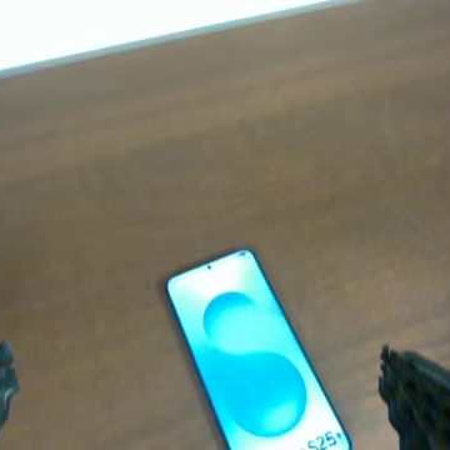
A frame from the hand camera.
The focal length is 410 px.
(1) The phone at [270, 401], relative to the gripper: left side or right side? Answer in a sentence.
Solution: It's right for the phone at [270, 401].
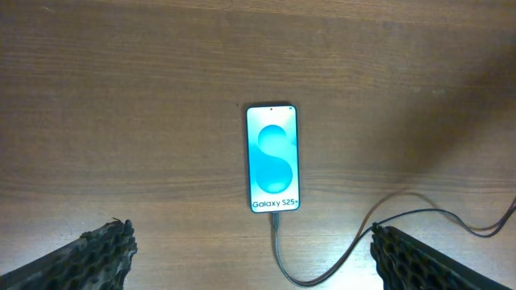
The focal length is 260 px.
(2) The phone at [271, 120], relative to the gripper: left side or right side? Answer in a sentence.
Solution: It's right for the phone at [271, 120].
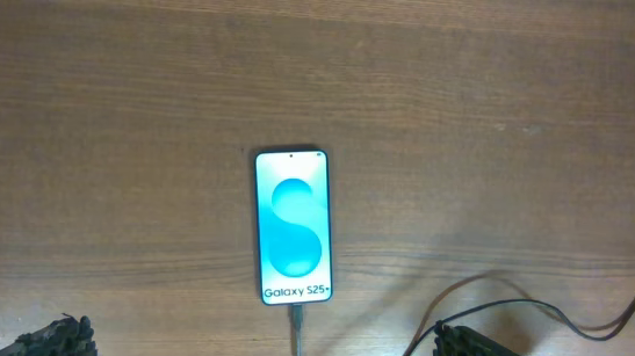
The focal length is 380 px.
(3) The phone at [293, 213], relative to the gripper: left side or right side? Answer in a sentence.
Solution: It's right for the phone at [293, 213].
